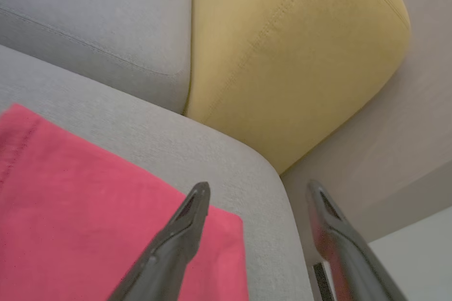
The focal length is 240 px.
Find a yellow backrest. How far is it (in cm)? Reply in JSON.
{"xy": [293, 59], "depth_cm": 38.8}
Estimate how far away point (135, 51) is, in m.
0.430
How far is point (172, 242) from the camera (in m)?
0.075
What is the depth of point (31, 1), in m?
0.343
